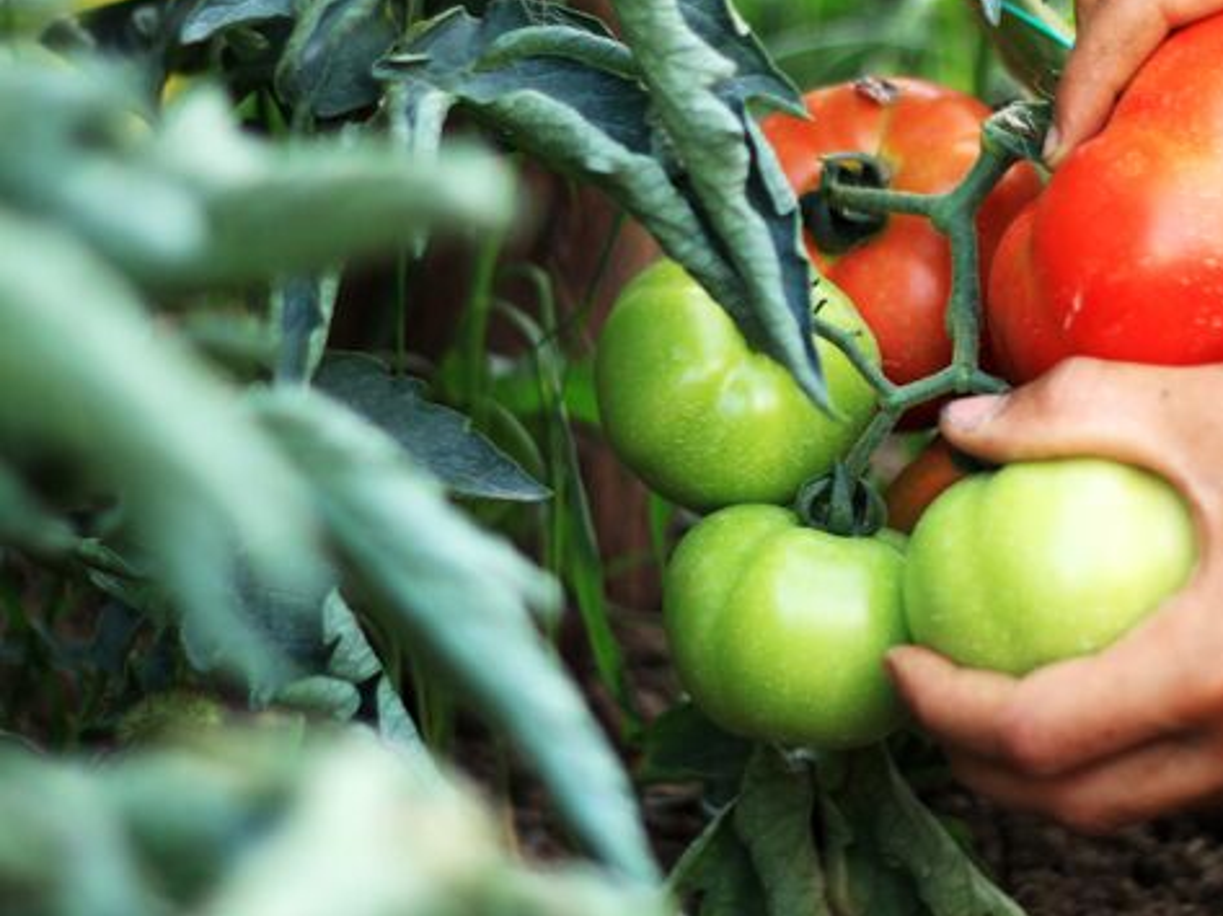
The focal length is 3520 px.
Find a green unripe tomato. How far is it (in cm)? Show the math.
Location: (1045, 562)
Opposite edges: (908, 601), (1190, 518)
Size in pixels = sqrt((1190 - 908)**2 + (601 - 518)**2) = 294 px
Real size ~ 5.9 cm
Depth = focal length * real size / size in pixels = 3520 * 5.9 / 294 = 70.6 cm
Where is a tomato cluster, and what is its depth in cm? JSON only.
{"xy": [1056, 285], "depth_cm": 76.3}
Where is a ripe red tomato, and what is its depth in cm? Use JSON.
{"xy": [1206, 195], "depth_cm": 73.8}
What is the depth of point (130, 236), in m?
0.472
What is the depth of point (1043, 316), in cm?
77.0
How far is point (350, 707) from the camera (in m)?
0.694
